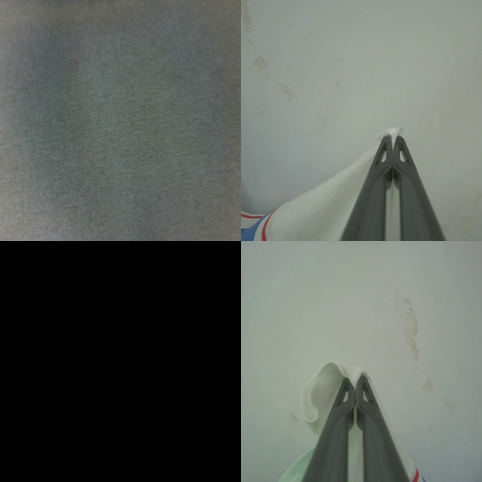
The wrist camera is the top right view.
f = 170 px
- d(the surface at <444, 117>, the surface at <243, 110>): 26.2 centimeters
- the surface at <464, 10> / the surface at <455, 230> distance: 30.4 centimeters
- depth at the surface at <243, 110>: 24.3 centimeters
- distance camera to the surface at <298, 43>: 22.0 centimeters
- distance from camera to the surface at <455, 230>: 21.4 centimeters
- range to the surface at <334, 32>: 21.0 centimeters
